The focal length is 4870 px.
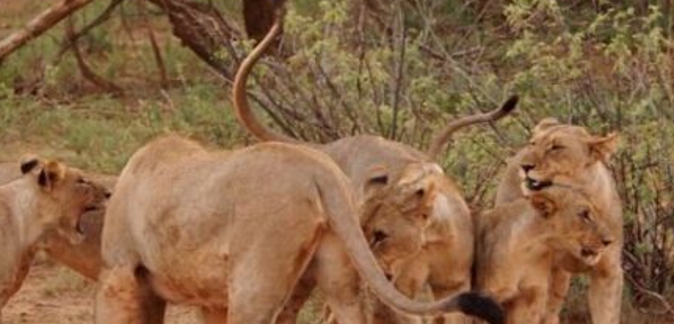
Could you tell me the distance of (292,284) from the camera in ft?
49.7

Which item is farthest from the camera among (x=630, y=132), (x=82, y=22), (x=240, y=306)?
(x=82, y=22)

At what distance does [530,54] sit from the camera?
1881 cm

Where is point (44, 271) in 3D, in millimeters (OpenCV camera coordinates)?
(-1344, 504, 22359)

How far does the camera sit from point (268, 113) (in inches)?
860

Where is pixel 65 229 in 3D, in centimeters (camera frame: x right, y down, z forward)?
(-95, 24, 1698)

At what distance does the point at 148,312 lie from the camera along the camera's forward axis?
54.9 feet

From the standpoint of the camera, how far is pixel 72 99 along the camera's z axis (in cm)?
3253

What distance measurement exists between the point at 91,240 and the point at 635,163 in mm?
2730

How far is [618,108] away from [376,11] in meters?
7.84

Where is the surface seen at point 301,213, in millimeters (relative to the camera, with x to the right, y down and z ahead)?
(-108, 159, 14944)

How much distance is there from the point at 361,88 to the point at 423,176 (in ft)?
15.0

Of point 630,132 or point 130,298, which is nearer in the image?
point 130,298

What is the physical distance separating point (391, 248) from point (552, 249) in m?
0.77

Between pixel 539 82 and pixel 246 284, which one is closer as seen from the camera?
pixel 246 284

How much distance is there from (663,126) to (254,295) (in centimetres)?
433

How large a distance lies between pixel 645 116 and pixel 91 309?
110 inches

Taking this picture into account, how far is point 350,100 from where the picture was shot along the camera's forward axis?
2043 cm

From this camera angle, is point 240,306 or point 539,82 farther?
point 539,82

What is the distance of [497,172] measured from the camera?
64.7 feet

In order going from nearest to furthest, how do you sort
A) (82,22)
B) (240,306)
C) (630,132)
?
1. (240,306)
2. (630,132)
3. (82,22)

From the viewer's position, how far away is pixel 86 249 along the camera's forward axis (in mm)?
17240

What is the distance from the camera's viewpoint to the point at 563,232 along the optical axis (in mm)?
16068
